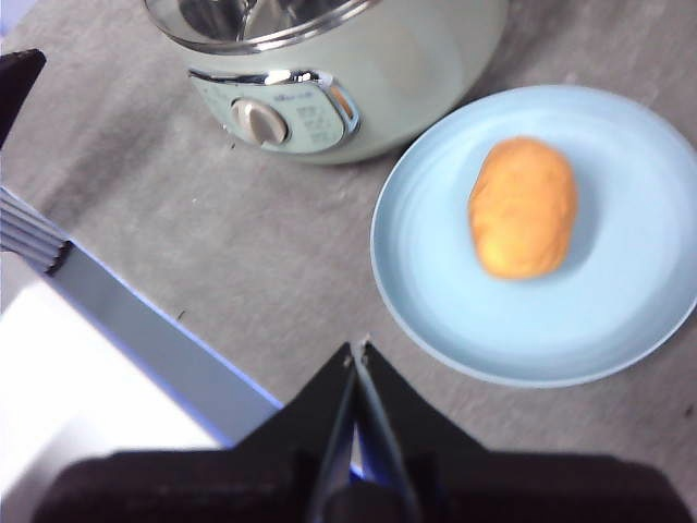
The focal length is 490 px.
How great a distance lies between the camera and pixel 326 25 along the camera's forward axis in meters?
0.269

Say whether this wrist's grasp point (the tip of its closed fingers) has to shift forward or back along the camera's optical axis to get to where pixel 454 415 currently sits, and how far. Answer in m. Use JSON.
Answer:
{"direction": "forward", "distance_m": 0.166}

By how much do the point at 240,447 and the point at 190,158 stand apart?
426mm

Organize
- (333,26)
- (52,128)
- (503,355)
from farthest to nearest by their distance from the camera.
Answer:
(52,128) > (503,355) > (333,26)

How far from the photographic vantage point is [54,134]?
21.66 inches

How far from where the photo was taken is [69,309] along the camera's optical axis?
0.427 m

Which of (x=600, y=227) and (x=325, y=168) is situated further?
(x=325, y=168)

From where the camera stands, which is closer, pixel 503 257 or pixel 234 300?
pixel 503 257

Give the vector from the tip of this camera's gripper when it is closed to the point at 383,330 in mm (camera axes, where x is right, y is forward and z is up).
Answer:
(18, 202, -23)

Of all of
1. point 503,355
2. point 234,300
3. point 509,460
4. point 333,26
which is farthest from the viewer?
point 234,300

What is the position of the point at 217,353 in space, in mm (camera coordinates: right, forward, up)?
(-106, 371, -71)

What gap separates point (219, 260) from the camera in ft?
1.329

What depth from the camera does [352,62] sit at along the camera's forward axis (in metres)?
0.289

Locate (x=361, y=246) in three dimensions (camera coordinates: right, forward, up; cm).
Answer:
(0.3, 36.7, 1.0)

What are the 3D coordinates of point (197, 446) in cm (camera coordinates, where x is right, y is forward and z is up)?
(-10.7, 33.0, -12.5)

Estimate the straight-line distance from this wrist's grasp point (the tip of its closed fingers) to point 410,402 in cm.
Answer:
3.9

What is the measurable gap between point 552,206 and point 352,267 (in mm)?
148

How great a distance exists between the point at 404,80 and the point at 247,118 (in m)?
0.104

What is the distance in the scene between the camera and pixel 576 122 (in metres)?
0.338

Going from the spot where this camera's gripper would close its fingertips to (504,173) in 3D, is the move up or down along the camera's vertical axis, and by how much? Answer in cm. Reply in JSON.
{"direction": "up", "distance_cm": 7.6}

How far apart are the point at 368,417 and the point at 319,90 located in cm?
23.4

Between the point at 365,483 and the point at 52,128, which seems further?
the point at 52,128

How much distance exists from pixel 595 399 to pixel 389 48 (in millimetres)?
234

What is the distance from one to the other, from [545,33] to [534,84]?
50 mm

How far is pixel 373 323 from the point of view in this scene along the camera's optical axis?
1.116 feet

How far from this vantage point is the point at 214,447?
0.326 meters

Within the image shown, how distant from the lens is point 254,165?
0.434m
